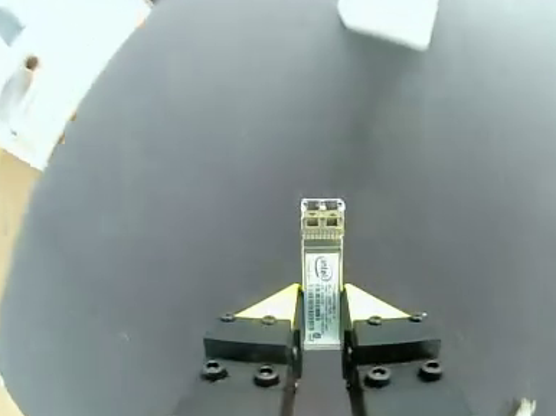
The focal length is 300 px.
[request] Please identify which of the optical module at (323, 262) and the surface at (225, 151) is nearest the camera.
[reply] The optical module at (323, 262)
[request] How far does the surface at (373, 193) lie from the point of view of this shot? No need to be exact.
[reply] 19 cm
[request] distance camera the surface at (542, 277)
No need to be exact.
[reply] 15 cm
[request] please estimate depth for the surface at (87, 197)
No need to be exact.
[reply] 23 cm
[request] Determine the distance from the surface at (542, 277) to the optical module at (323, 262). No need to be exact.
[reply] 17 cm
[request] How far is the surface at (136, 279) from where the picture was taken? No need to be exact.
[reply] 20 cm
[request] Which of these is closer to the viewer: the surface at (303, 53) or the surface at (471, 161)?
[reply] The surface at (471, 161)
